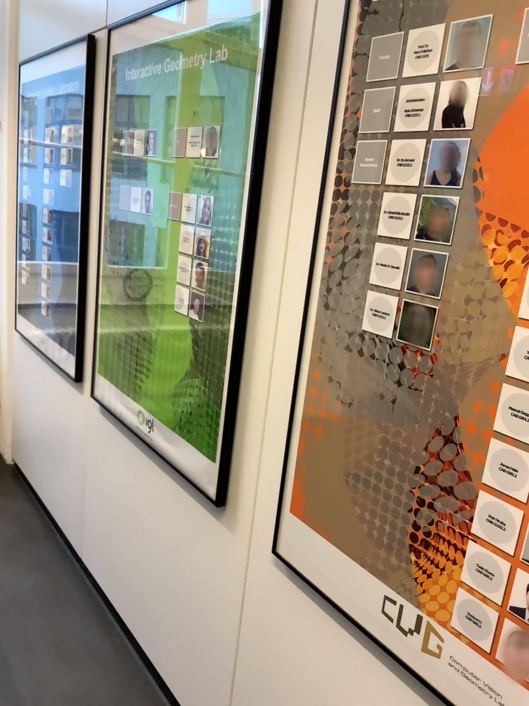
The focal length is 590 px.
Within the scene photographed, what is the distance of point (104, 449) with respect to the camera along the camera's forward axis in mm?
2252

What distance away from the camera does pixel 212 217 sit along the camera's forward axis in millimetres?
1523

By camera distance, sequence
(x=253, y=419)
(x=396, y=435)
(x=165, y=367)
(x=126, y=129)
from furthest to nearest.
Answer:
(x=126, y=129) > (x=165, y=367) > (x=253, y=419) > (x=396, y=435)

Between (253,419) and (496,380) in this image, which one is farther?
(253,419)

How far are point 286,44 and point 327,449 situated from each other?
88 cm

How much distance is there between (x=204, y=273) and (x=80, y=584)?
1585mm

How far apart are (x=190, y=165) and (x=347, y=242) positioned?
25.6 inches

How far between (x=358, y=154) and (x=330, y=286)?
0.84 ft

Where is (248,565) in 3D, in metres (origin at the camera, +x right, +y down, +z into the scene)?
(-0.04, 0.56, 1.50)

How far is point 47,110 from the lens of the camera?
8.25ft

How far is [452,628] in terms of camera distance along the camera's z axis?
3.23ft

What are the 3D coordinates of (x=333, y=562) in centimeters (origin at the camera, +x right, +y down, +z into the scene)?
(14, 45, 121)

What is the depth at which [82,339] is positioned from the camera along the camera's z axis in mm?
2285

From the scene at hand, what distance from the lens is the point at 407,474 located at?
1044 mm

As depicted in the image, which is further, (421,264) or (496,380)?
(421,264)

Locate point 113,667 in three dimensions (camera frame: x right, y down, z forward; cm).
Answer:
(-52, 112, 205)

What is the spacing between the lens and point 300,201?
1276 mm

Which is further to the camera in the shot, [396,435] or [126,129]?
[126,129]

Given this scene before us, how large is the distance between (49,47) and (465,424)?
2431mm

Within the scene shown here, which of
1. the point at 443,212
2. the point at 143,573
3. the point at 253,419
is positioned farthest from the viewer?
the point at 143,573

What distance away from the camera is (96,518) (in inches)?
93.8

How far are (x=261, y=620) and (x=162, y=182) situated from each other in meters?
1.23

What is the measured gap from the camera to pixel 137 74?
5.97 feet
